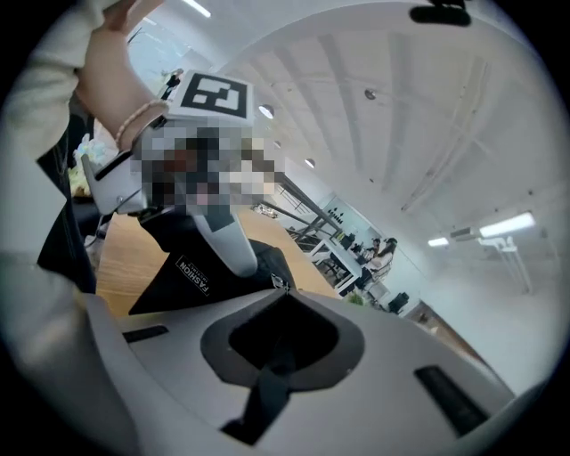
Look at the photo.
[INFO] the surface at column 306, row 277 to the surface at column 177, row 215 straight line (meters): 0.5
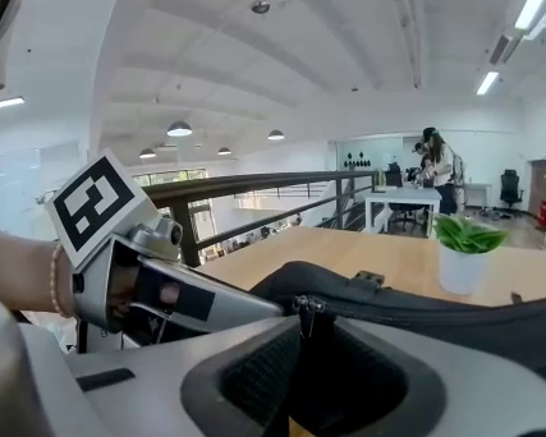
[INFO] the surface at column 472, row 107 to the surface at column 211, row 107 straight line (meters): 7.4
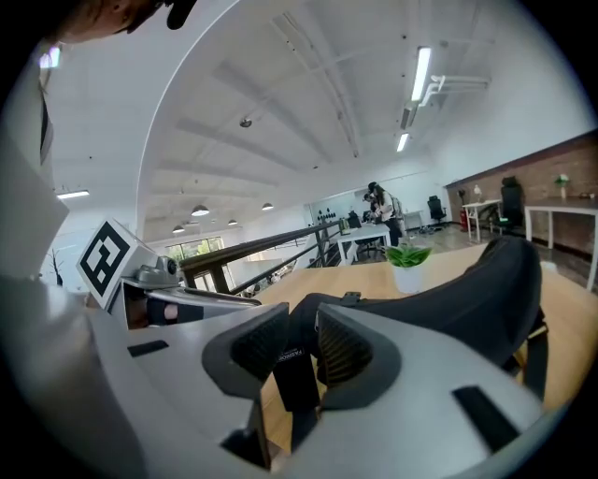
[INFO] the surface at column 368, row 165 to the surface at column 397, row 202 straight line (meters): 3.8
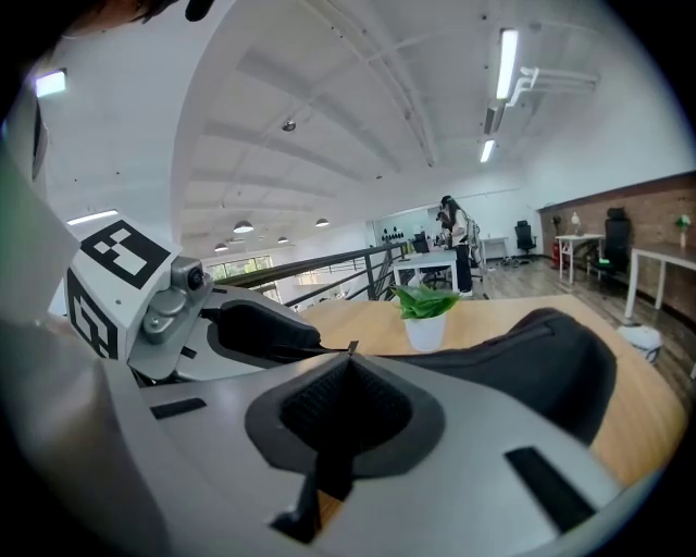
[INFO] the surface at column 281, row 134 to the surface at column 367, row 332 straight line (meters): 4.2
